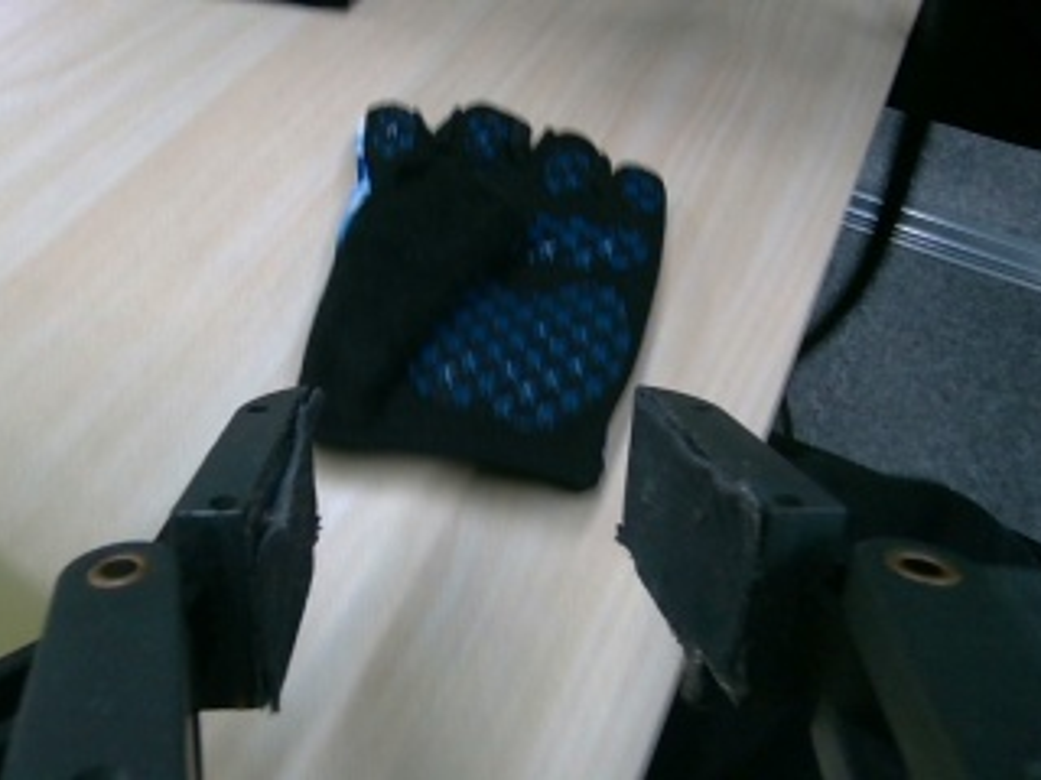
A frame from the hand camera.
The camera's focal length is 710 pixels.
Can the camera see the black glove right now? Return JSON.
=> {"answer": true}
